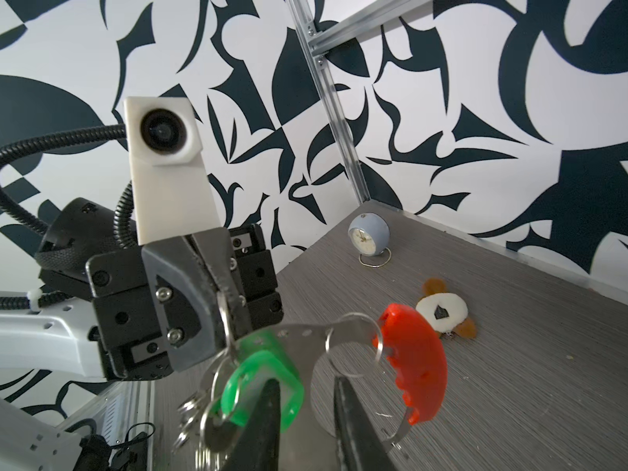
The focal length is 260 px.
The 3D distance between the point at (x=247, y=214) and the point at (x=17, y=57) comes to forty-eight centimetres.
The point at (x=75, y=86) has a depth from the camera of forty-eight centimetres.
Relative to the camera, the point at (x=92, y=117) sits at a depth of fifty centimetres.
The z-distance from the camera to the point at (x=125, y=358) is fifteen centimetres.
The camera is separated from the point at (x=247, y=214) by seventy-one centimetres.
The point at (x=257, y=104) sits sixty-three centimetres from the camera.
